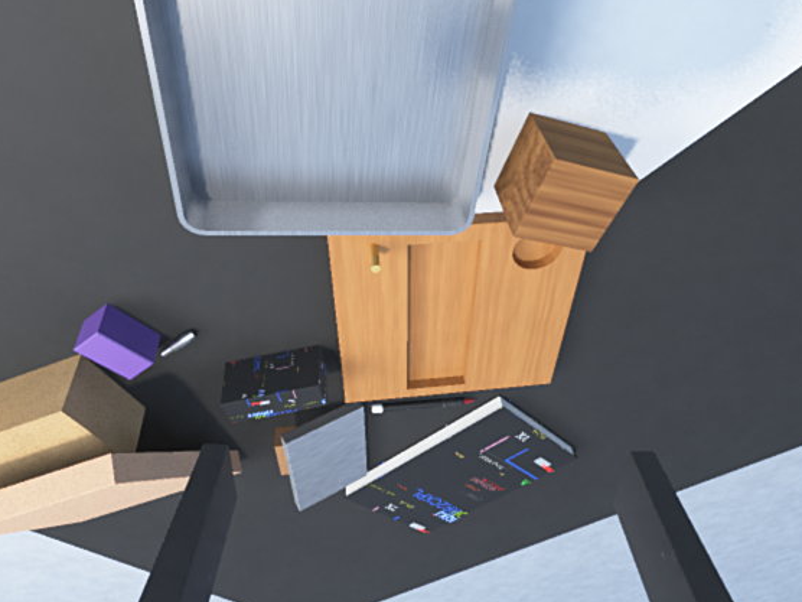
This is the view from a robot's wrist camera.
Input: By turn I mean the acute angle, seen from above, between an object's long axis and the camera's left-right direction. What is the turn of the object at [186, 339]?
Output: 36 degrees.
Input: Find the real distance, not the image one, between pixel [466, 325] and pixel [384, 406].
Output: 11.2 cm.
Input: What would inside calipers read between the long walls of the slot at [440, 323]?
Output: 4.8 cm.
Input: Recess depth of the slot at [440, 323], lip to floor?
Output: 0.9 cm.
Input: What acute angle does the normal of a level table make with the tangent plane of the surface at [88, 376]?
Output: 0 degrees.
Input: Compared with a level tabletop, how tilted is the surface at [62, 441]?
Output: 0 degrees.
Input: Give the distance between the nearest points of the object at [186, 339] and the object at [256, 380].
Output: 3.5 cm.
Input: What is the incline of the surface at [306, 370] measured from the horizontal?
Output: 90 degrees.
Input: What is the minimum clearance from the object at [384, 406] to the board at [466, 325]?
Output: 2.1 cm.
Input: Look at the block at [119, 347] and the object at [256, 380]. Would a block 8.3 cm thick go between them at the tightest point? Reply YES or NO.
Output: NO.
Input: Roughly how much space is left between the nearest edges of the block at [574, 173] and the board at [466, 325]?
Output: 0.4 cm.
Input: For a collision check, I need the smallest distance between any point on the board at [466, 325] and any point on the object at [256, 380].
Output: 1.3 cm.
